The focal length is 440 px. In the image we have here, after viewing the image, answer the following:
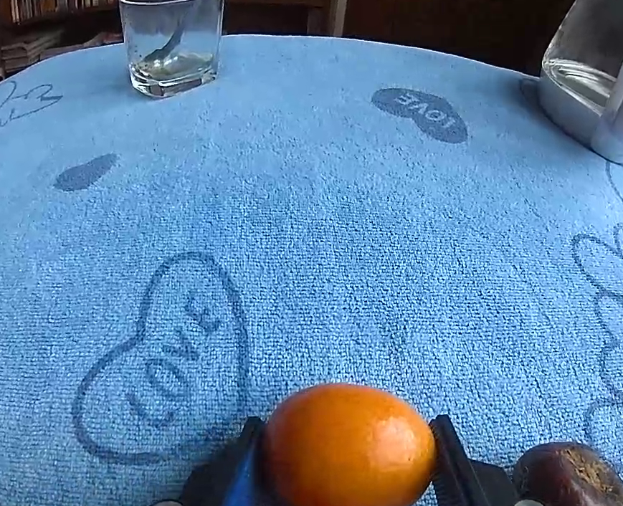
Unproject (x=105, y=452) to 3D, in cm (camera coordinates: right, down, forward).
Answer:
(-6.4, 5.8, 11.4)

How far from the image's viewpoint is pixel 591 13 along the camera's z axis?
0.281m

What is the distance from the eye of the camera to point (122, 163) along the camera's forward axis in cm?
21.8

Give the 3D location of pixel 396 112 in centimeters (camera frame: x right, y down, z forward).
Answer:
(5.6, -9.6, 28.6)

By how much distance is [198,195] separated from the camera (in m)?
0.200

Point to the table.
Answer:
[353,236]

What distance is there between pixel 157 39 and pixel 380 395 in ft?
0.905

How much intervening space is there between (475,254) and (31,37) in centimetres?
237.6

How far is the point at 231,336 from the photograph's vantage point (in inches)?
5.84

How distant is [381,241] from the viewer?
187mm

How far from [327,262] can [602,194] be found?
0.652 feet

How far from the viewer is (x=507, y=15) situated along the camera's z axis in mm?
1533

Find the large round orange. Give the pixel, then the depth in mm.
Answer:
[350,451], 90 mm

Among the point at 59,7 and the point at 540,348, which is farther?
the point at 59,7

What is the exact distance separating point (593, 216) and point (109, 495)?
26.8cm

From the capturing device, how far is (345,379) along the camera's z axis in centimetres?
14.0

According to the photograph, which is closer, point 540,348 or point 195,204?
point 540,348

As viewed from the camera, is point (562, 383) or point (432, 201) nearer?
point (562, 383)

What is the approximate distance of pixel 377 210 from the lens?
0.202 meters
